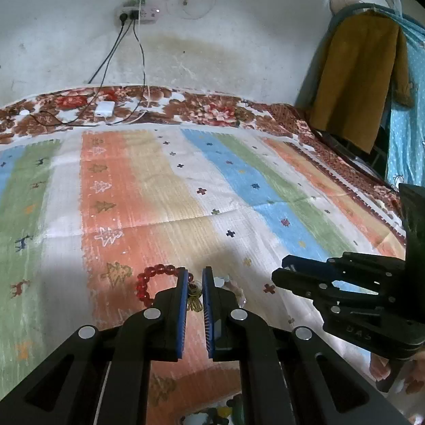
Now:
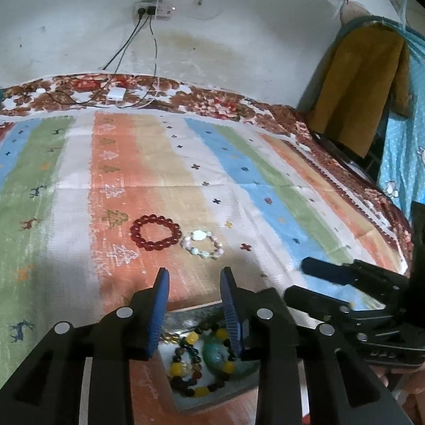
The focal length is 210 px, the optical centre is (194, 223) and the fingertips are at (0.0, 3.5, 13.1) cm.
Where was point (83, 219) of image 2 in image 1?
[79, 278]
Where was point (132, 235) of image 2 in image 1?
[138, 293]
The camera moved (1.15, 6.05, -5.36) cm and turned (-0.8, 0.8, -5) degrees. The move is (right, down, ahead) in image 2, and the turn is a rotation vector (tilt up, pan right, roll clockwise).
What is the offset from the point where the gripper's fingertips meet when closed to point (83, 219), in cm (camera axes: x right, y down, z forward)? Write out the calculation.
In image 1: (79, 278)
Lens distortion: too large to triangulate
Estimated depth ~ 28.5 cm
Right of the camera ~ -16.6 cm
Down from the camera ~ -0.6 cm
From the fingertips = (right, down, depth) - fingertips = (-16.6, -0.6, 28.5) - (0.0, 3.5, 13.1) = (-16.6, -4.1, 15.4) cm
Is that point where the fingertips would close? no
